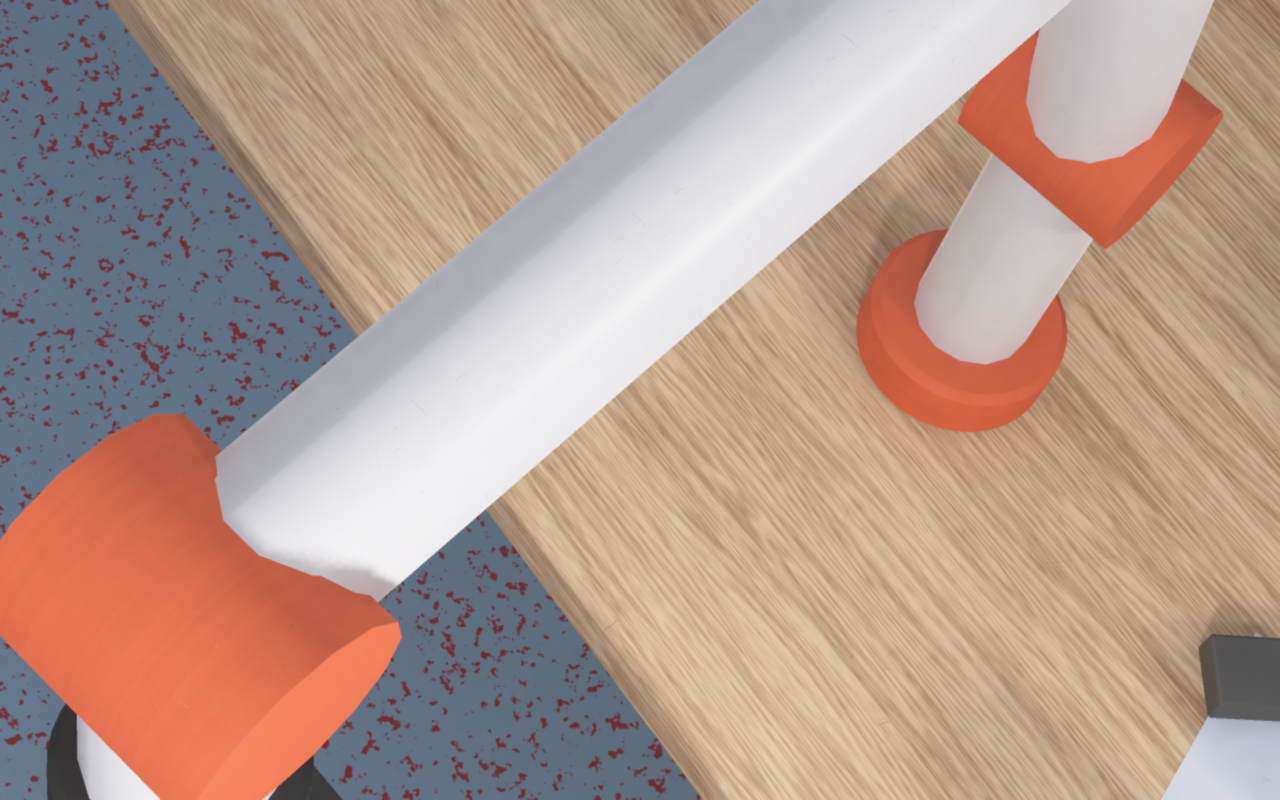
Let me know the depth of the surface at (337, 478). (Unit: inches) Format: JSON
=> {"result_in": 23.7}
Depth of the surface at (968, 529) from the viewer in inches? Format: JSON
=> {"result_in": 44.2}
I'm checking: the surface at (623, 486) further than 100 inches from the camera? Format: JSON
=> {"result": false}
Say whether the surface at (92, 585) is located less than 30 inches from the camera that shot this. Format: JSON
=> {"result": true}
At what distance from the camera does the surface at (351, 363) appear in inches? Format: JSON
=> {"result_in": 24.2}
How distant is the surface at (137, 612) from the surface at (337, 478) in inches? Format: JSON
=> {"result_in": 2.3}
